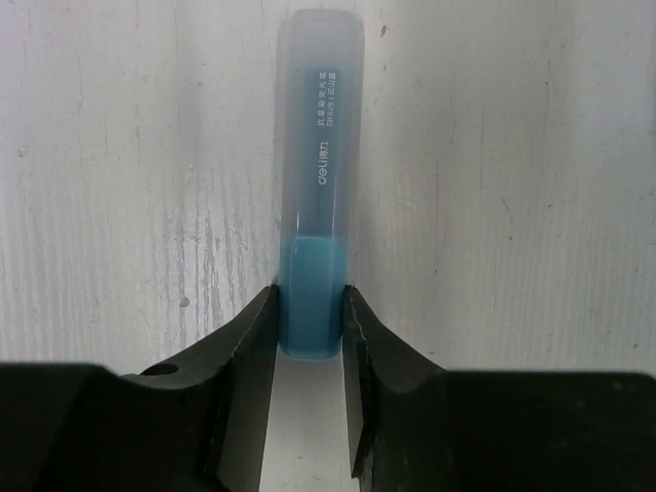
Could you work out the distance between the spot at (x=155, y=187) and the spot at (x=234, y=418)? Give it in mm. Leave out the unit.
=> 101
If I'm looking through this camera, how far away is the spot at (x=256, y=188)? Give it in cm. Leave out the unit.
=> 14.5
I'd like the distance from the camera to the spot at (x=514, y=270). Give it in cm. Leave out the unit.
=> 15.0
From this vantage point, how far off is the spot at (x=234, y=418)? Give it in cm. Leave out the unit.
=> 7.2
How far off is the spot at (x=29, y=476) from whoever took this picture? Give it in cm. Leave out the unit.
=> 2.9
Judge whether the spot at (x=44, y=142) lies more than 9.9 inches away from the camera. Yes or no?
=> No.
